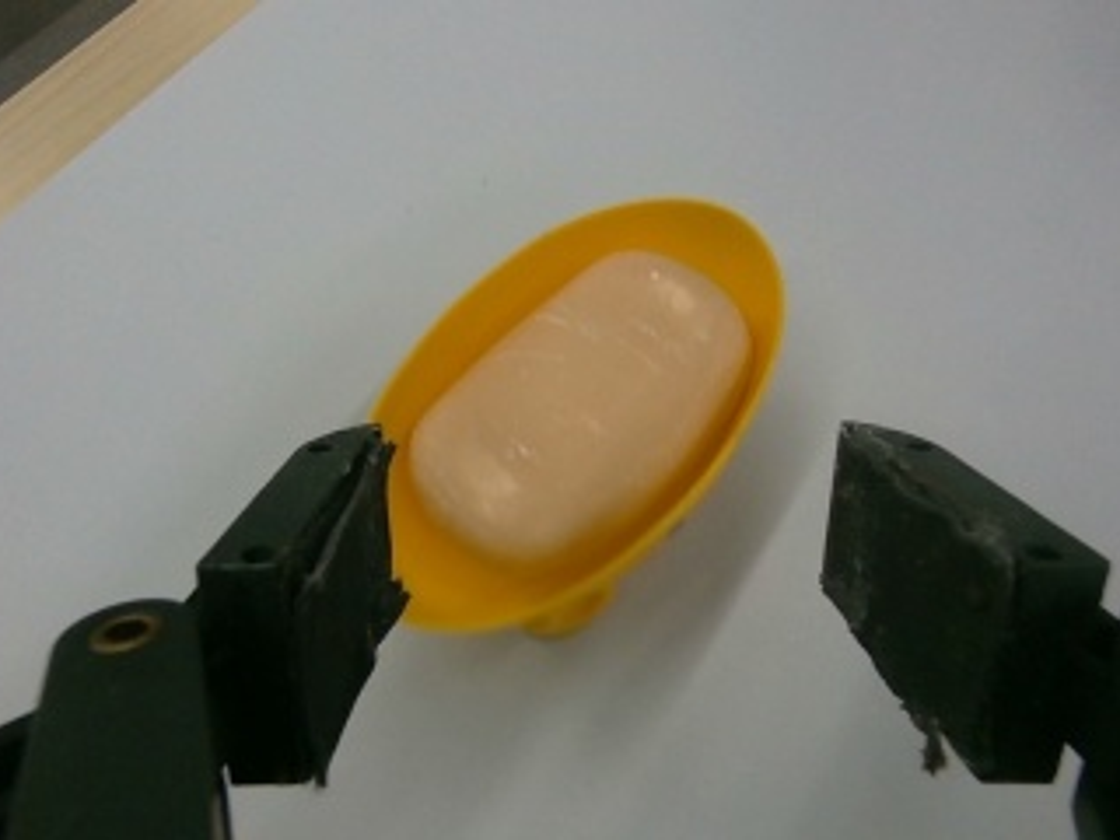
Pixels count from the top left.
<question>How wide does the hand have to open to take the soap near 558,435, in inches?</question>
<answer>2.2 in</answer>
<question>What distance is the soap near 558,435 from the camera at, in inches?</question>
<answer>7.3 in</answer>
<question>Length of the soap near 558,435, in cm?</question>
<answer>9.2 cm</answer>
